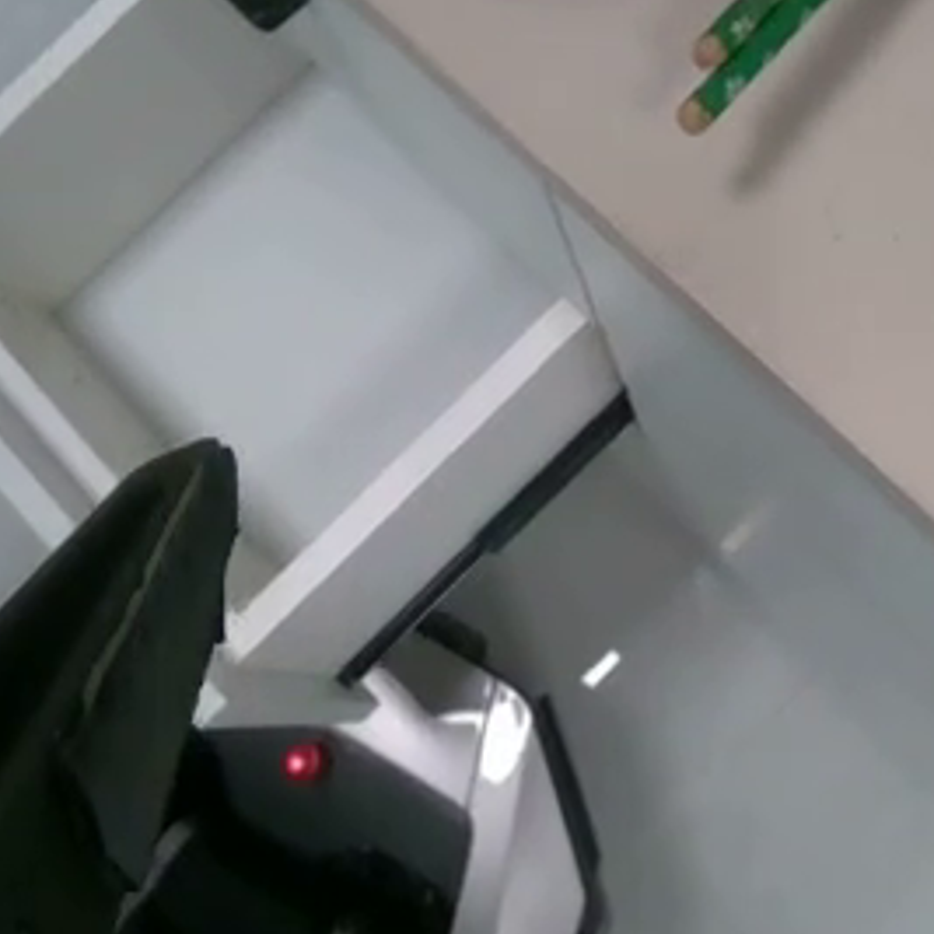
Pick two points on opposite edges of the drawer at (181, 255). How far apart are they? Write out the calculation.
Physical size: about 34.2 cm
Edges: (28, 72), (443, 568)
Size in pixels = sqrt((443 - 28)^2 + (568 - 72)^2) = 647 px
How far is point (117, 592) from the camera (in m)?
0.10
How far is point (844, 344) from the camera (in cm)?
25.8
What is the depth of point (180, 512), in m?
0.11
